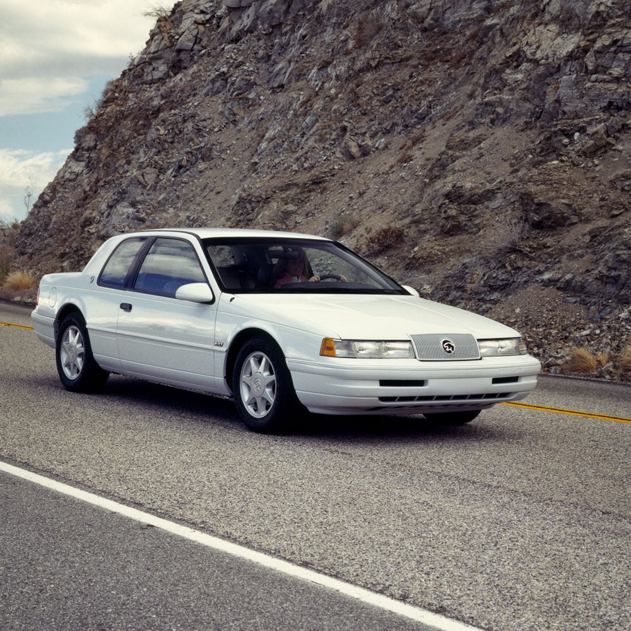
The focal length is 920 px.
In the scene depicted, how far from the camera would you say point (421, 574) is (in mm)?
4059

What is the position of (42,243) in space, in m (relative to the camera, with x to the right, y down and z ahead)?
(-11.18, -2.96, 37.88)

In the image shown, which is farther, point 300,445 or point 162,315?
point 162,315

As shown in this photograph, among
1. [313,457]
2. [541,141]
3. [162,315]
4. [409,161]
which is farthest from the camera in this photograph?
[409,161]

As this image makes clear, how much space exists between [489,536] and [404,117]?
2323cm

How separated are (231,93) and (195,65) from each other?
11.4 feet

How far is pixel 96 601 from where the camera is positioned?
145 inches

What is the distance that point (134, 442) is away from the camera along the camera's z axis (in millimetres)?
6773

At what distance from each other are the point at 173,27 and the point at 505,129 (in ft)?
71.0

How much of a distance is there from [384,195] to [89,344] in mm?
15818

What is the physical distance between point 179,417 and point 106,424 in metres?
0.69

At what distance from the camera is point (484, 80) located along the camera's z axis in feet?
78.3

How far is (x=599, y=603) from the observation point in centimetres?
376

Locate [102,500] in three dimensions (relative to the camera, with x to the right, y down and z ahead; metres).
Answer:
(-1.19, 1.03, 5.16)

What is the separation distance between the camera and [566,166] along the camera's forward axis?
63.2 feet

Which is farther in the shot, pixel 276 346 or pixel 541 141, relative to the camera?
pixel 541 141

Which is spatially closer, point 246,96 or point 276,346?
point 276,346

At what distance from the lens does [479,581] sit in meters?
3.98

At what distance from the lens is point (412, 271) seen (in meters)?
20.1

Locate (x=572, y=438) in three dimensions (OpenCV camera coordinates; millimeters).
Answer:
(2133, 1018, 7672)

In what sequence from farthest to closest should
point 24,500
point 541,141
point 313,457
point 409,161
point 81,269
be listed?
point 81,269
point 409,161
point 541,141
point 313,457
point 24,500

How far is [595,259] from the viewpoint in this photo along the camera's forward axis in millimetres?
16578

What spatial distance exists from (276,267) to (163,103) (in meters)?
30.5
